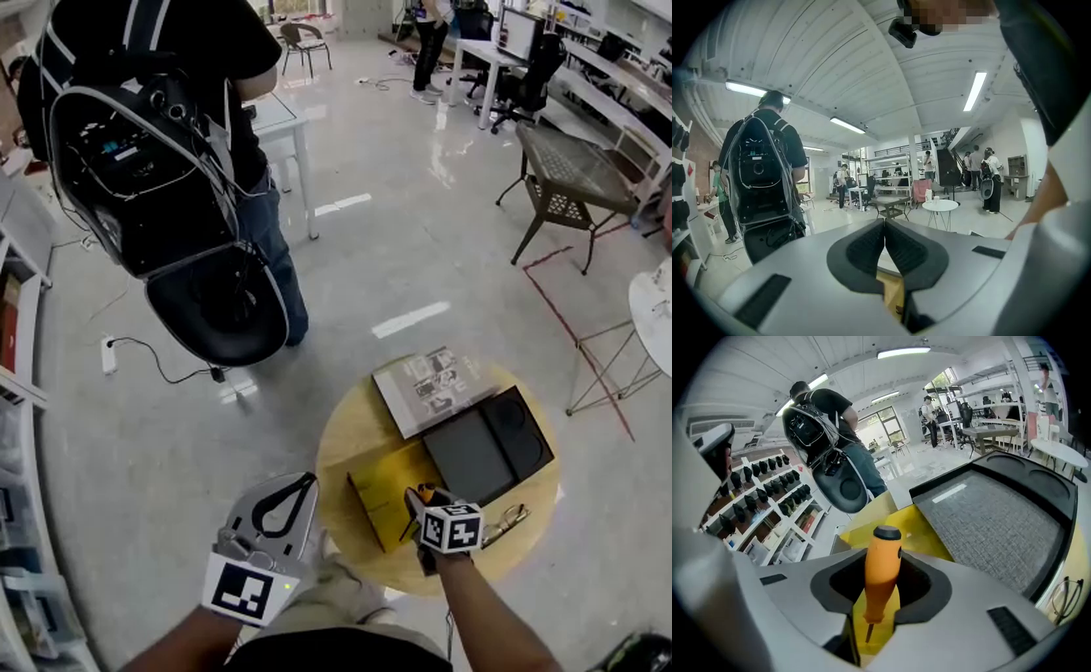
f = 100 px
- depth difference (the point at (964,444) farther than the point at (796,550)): 0.97 m
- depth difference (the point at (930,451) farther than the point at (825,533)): 1.15 m
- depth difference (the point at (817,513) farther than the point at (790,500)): 0.91 m
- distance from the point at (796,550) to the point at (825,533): 0.64 m
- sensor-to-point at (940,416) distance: 2.58 m
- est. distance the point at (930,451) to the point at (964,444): 1.11 m
